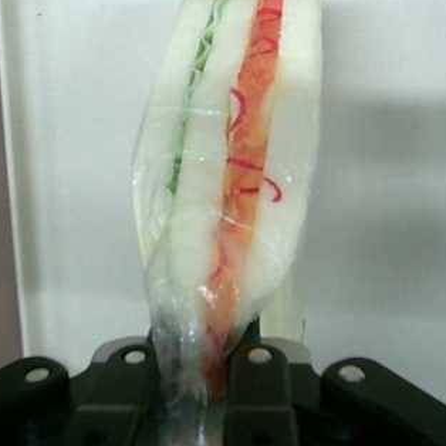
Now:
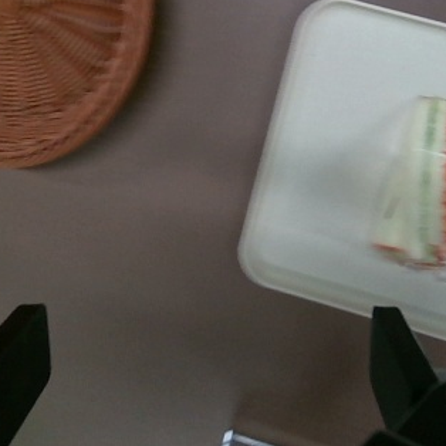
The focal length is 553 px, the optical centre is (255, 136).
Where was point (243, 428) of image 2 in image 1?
out of view
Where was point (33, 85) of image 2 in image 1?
out of view
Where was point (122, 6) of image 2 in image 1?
out of view
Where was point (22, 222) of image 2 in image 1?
out of view
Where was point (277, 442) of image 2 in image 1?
out of view
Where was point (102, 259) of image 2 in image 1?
out of view
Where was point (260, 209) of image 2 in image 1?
[43, 290]
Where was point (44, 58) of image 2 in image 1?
out of view
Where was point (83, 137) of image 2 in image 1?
out of view
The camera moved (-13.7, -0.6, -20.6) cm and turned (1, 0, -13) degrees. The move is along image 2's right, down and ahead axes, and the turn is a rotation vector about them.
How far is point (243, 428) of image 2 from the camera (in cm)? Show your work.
Same point in image 1: out of view, so can't triangulate
Depth by eye ≈ 55.1 cm
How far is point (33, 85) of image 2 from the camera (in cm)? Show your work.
Same point in image 1: out of view, so can't triangulate
Depth by eye ≈ 50.5 cm
